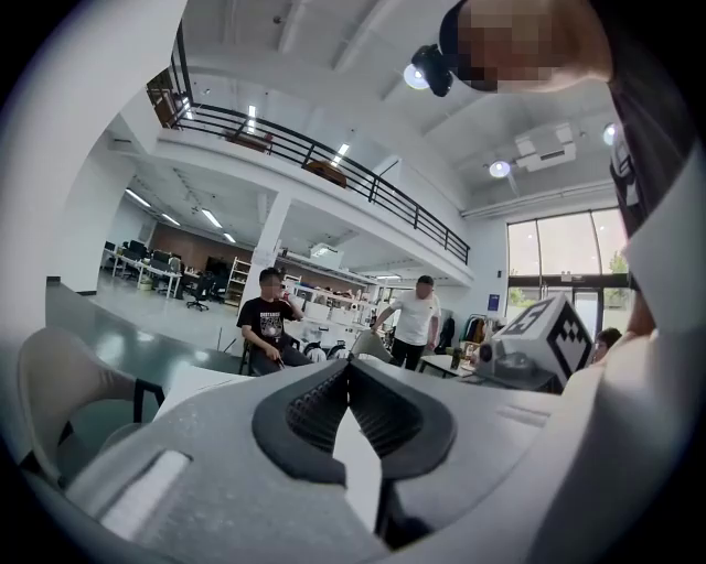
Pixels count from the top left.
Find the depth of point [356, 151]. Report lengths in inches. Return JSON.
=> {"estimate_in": 150.4}
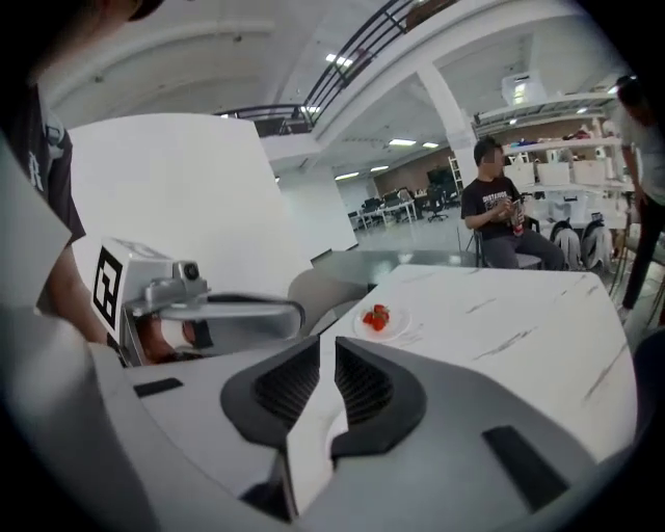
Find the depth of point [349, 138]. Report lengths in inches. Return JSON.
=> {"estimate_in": 114.0}
